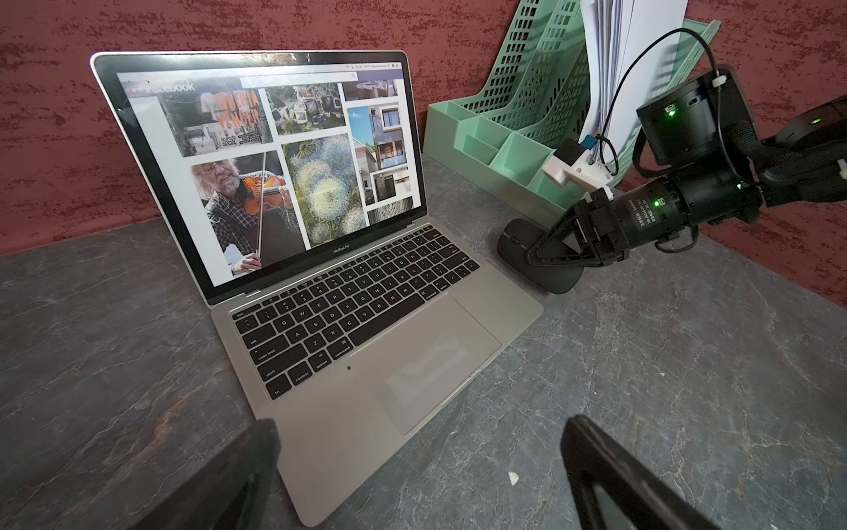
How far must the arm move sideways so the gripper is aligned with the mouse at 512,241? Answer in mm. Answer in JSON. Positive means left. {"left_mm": -125}
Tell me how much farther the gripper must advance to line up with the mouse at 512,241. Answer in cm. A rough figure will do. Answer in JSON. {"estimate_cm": 31}
